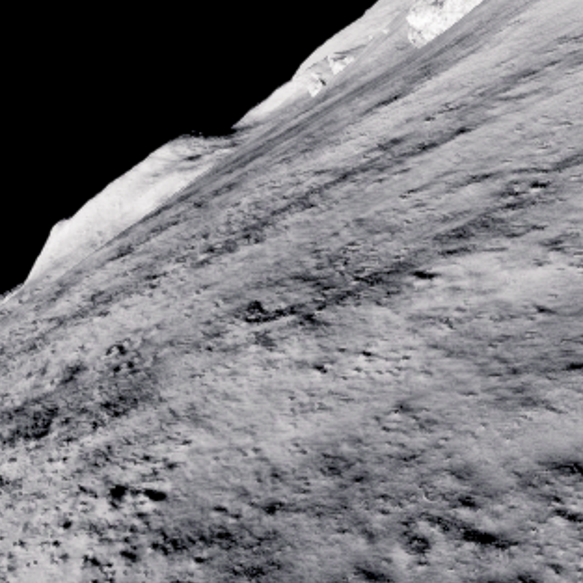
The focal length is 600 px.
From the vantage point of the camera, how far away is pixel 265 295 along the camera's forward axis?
27.4 metres

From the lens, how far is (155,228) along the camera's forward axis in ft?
239

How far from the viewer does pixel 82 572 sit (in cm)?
1559

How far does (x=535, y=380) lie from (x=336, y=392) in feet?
19.3

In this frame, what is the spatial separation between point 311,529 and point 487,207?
14.9 metres

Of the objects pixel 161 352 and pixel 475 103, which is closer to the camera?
pixel 161 352

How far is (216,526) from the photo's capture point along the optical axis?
14.2 m

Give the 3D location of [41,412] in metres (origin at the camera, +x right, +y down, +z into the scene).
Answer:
(-12.56, 6.36, 31.43)

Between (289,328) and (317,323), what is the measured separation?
139 cm

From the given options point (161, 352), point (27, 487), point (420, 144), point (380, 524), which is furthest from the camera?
point (420, 144)

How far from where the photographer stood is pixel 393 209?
28.0 meters

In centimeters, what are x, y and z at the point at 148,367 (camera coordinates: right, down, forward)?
(-635, 360, 2759)

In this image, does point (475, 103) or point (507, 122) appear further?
point (475, 103)

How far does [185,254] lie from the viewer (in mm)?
46164

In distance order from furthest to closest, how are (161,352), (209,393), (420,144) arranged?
(420,144) → (161,352) → (209,393)

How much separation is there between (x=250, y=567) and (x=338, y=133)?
154 feet

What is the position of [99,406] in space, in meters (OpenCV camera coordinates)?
(-8.25, 5.18, 26.63)

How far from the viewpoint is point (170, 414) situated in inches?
849

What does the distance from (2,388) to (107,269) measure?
23651mm

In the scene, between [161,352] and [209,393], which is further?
[161,352]

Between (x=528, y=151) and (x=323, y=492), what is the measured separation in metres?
18.2

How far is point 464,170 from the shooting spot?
27247mm

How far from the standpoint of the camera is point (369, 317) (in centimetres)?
1983
